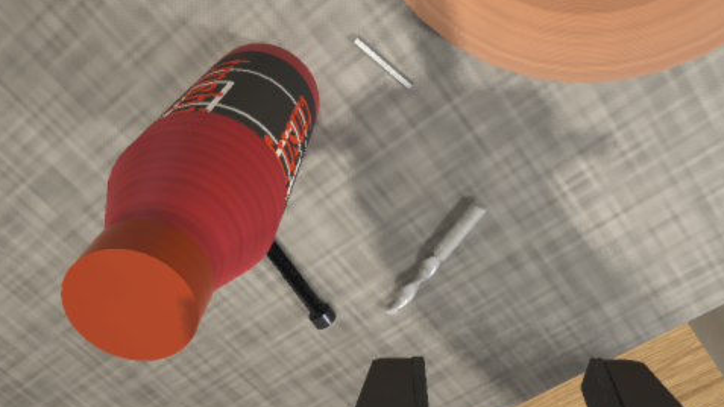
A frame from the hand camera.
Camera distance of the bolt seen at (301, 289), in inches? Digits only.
11.9
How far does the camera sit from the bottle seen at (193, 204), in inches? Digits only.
5.9
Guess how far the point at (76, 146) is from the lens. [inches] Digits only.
11.2
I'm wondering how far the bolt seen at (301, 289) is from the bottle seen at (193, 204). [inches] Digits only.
6.3
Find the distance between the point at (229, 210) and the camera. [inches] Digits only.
6.1
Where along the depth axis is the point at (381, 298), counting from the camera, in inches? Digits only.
12.4
